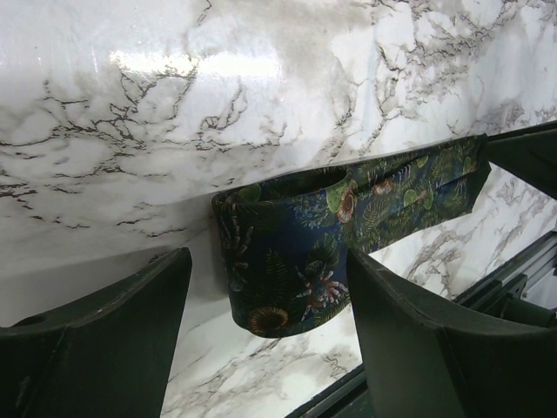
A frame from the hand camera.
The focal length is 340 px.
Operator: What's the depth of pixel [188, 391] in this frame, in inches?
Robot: 7.1 in
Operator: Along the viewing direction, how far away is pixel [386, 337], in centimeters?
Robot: 9.4 cm
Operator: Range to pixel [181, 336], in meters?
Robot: 0.170 m
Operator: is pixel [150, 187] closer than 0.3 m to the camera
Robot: Yep
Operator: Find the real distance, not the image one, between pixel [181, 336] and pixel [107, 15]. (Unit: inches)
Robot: 5.6 in
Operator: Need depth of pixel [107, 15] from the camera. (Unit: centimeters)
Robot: 11.8 cm
